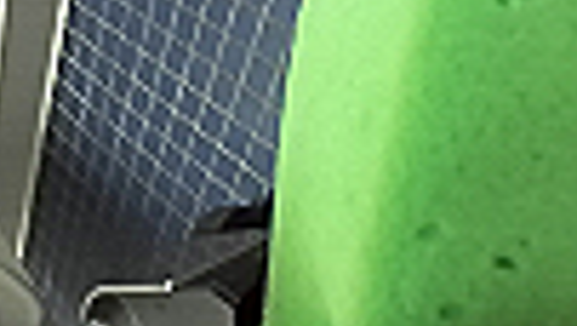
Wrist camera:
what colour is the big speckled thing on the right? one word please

green

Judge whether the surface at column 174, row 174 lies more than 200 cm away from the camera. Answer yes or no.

No.

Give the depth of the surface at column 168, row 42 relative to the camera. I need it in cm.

77.4

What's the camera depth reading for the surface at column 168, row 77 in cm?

79.0

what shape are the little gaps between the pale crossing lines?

they're small four-sided shapes, like slanted squares.

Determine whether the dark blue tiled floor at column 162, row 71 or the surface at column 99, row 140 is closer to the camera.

dark blue tiled floor at column 162, row 71

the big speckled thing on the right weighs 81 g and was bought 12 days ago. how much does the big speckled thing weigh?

it weighs 81 g.

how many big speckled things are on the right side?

there's just one.

